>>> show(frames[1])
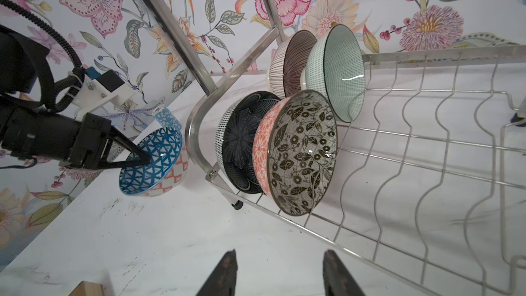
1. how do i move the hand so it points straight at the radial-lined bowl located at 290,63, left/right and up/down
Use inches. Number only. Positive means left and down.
[-0.8, -2.5]
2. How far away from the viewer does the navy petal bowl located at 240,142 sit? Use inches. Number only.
10.6
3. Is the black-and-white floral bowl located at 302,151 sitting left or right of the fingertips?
right
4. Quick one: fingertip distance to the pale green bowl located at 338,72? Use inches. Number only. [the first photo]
10.6
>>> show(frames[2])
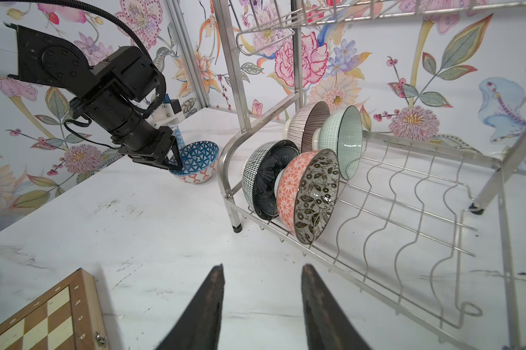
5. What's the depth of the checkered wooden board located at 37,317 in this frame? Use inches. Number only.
10.5
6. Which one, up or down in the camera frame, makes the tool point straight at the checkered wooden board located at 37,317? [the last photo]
down
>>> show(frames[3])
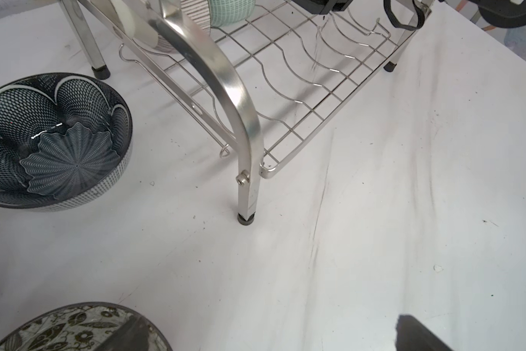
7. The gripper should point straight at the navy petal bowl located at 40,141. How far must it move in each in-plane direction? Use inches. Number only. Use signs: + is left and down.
[8.0, -0.7]
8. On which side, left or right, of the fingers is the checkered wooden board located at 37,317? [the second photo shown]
left
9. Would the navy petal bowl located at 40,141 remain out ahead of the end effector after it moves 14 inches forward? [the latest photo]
No
